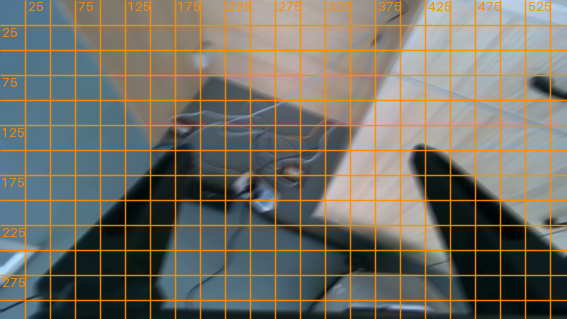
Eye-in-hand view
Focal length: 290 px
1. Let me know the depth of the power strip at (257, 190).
102.3 cm.
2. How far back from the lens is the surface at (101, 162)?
105.3 cm.
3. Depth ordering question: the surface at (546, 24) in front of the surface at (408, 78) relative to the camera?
Yes.
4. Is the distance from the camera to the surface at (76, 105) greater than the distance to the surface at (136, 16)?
Yes.
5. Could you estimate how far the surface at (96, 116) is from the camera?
115.3 cm.
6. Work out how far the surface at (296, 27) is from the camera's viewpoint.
89.2 cm.
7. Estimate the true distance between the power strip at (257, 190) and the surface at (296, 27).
53.8 cm.
